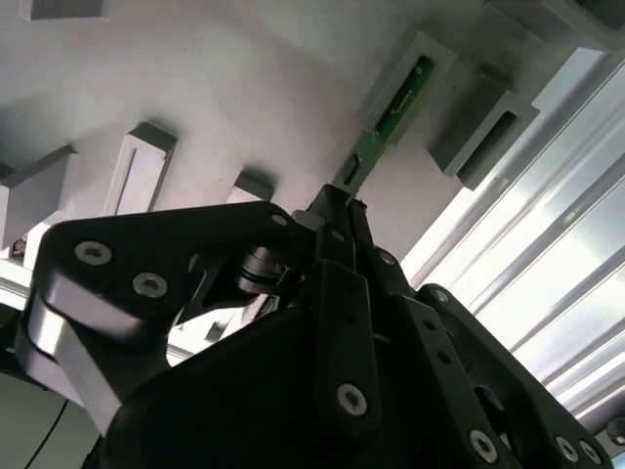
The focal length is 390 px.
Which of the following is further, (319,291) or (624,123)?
(624,123)

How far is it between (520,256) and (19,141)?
0.246 meters

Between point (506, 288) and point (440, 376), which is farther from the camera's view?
point (506, 288)

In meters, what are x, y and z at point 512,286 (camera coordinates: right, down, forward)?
(0.109, 0.030, 0.209)

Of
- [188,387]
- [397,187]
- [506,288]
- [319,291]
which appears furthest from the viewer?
[506,288]

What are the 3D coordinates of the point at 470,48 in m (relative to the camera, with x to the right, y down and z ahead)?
(0.059, -0.068, 0.142)

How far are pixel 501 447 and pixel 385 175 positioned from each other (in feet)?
0.397

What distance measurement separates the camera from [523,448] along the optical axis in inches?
3.30

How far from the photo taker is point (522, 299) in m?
0.213

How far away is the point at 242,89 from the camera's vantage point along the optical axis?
6.05 inches

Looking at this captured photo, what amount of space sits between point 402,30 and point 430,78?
29 mm

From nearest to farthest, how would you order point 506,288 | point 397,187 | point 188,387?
point 188,387, point 397,187, point 506,288

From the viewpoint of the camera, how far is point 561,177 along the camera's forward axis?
0.574 feet

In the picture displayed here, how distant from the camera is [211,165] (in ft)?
0.561

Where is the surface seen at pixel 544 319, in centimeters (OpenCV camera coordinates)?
(13.4, 5.0, 22.0)

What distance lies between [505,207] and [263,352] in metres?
0.155

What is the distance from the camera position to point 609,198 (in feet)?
0.588

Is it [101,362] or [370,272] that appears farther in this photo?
[370,272]

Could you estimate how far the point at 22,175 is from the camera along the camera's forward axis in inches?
5.80

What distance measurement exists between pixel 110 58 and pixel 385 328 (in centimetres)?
14.3

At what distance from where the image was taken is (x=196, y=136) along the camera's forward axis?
0.164 m

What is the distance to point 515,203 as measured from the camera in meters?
0.183

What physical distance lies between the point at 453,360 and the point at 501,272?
14.0cm
